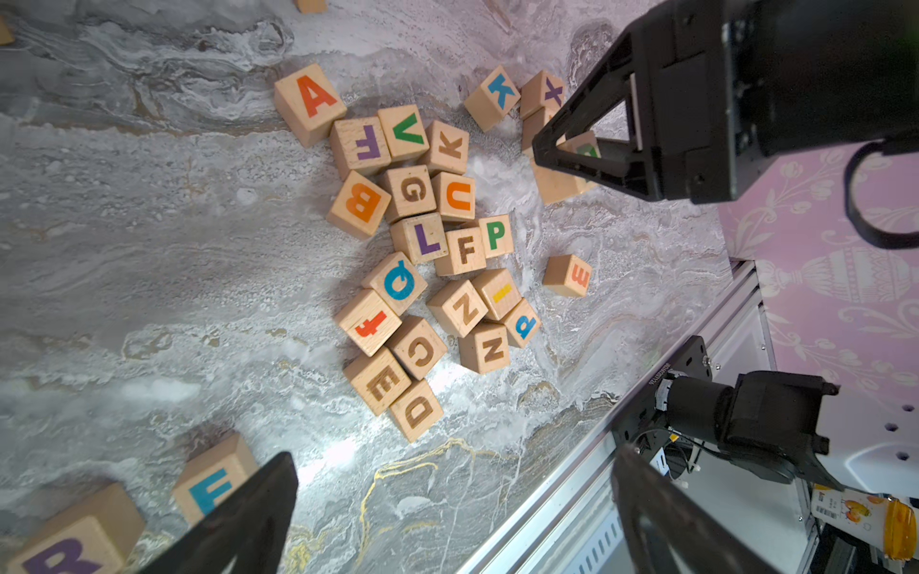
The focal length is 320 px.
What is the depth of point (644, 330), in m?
0.39
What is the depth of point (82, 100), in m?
0.17
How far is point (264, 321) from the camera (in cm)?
20.4
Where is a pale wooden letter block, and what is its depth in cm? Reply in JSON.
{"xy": [365, 319], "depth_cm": 20.5}
